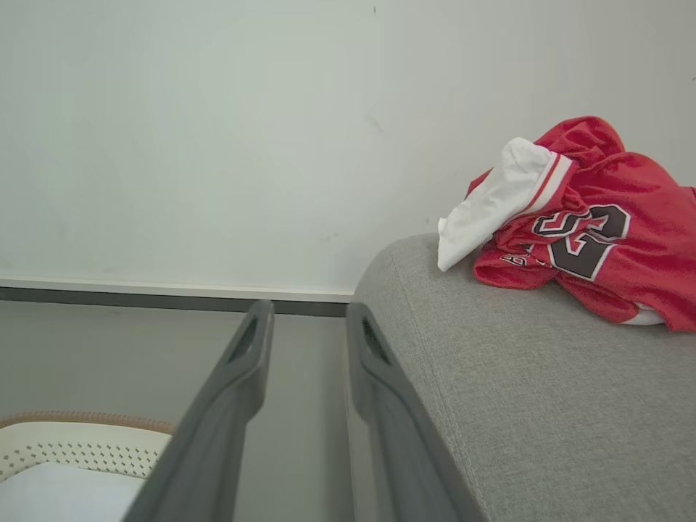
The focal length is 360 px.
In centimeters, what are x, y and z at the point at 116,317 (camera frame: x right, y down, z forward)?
(-54.1, 13.1, 76.7)

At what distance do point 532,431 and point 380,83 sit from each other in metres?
0.560

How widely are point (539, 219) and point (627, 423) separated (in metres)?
0.175

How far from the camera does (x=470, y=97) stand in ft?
2.069

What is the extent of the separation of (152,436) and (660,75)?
948 millimetres

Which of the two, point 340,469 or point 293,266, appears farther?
point 293,266

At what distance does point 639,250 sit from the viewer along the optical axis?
0.951 feet

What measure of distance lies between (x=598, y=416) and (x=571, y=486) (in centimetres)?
5.5

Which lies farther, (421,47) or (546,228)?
(421,47)

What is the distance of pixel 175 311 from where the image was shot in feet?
2.650

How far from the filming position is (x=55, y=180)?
2.118ft

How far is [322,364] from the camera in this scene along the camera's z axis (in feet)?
2.344

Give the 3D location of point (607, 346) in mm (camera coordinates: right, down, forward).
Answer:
(198, 66, 279)

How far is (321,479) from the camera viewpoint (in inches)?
20.07

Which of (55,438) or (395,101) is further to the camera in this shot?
(395,101)

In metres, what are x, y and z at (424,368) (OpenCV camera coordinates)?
(0.064, 0.091, 0.298)

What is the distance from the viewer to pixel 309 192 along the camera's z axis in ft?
2.287

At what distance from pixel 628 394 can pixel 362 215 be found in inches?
21.40

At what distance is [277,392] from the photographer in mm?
638

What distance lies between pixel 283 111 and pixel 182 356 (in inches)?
20.24

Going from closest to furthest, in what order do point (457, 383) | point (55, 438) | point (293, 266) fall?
1. point (457, 383)
2. point (55, 438)
3. point (293, 266)

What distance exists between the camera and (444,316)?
335 millimetres

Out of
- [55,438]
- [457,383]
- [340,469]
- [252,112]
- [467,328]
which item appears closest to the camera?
[457,383]
